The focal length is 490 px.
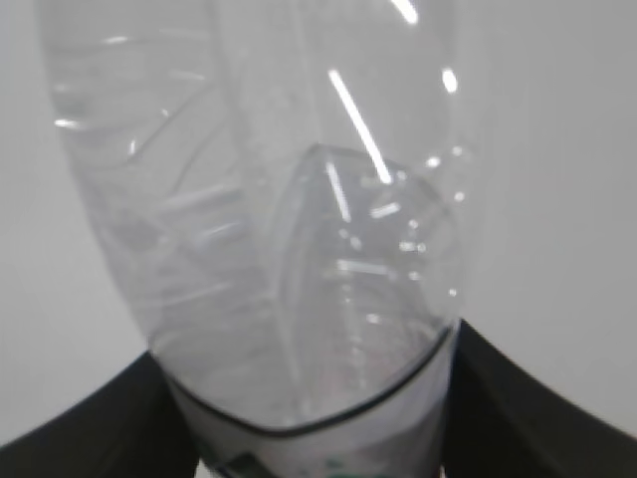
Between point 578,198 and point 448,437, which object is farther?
point 578,198

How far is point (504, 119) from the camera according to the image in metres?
0.305

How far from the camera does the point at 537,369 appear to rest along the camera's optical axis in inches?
11.11

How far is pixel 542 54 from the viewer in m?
0.300

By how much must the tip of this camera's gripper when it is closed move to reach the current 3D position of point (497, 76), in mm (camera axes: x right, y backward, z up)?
(112, -188, 117)

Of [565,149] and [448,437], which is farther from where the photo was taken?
[565,149]

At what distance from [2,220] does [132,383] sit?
290 millimetres

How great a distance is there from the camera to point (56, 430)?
70mm

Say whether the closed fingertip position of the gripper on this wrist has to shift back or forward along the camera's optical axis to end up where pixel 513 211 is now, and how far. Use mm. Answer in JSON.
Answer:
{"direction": "forward", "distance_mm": 175}

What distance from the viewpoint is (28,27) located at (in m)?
0.352

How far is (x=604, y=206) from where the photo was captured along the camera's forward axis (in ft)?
0.932

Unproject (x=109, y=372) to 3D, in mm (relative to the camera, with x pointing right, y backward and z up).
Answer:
(-177, -414, -128)

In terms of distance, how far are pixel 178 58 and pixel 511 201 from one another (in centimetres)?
25.0

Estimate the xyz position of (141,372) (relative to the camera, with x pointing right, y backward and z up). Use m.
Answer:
(-0.031, -0.086, -0.027)

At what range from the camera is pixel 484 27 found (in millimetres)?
313

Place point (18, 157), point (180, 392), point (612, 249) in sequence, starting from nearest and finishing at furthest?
1. point (180, 392)
2. point (612, 249)
3. point (18, 157)

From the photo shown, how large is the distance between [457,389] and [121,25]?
36.0 centimetres

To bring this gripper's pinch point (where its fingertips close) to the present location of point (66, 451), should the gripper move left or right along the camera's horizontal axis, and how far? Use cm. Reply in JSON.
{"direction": "left", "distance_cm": 3.2}

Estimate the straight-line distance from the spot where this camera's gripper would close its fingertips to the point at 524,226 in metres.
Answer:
0.212

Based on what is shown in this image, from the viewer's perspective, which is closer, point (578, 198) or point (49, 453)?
point (49, 453)

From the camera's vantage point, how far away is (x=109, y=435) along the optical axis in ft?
0.223

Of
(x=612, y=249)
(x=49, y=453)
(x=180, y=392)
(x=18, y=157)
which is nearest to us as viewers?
(x=49, y=453)

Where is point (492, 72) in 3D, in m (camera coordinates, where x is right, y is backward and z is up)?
(0.108, -0.312, 0.094)

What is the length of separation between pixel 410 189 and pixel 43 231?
26.0 cm

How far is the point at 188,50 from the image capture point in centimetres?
35.5

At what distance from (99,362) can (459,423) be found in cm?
37.9
